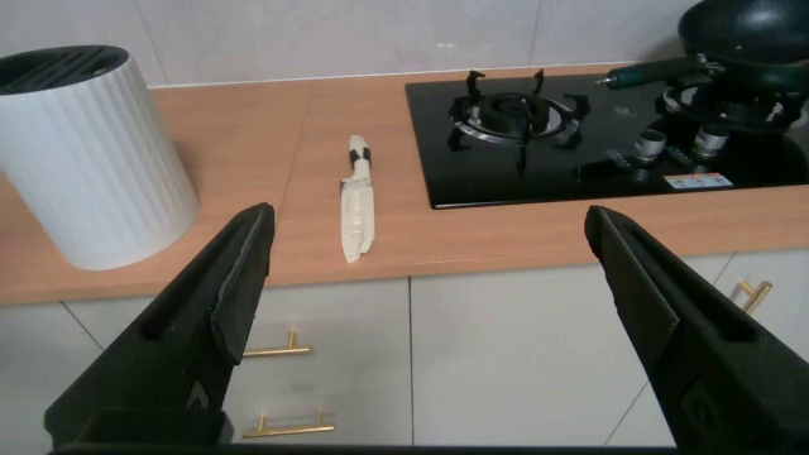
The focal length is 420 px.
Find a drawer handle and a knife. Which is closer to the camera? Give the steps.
Drawer handle: pixel (262, 431), depth ≈ 73.2 cm
Knife: pixel (358, 229), depth ≈ 49.8 cm
Comparison: 49.8 < 73.2
Closer: knife
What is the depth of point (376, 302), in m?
0.549
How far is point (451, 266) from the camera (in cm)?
48.9
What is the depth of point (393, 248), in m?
0.493
